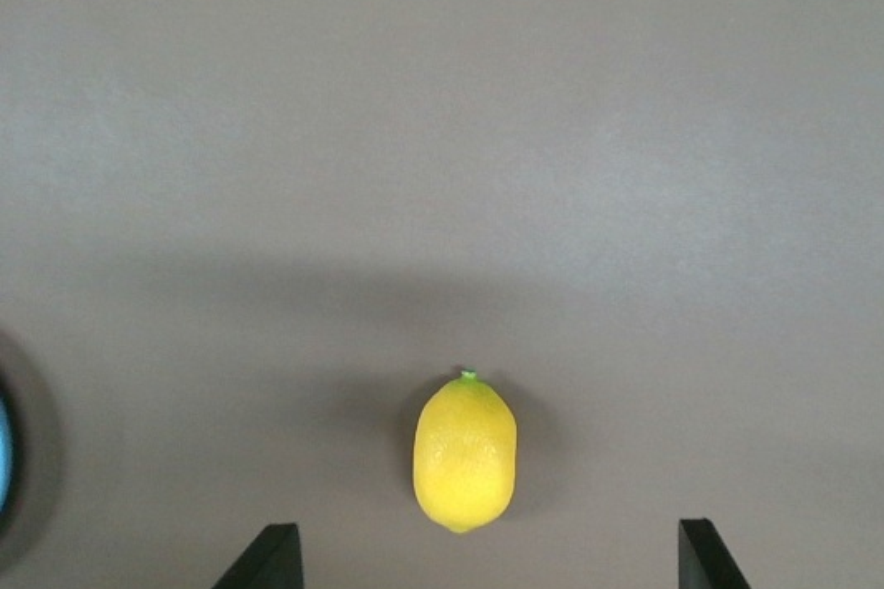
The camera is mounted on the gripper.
> Give an estimate of the overall length of the lemon. I need it in inches.
about 3.5 inches
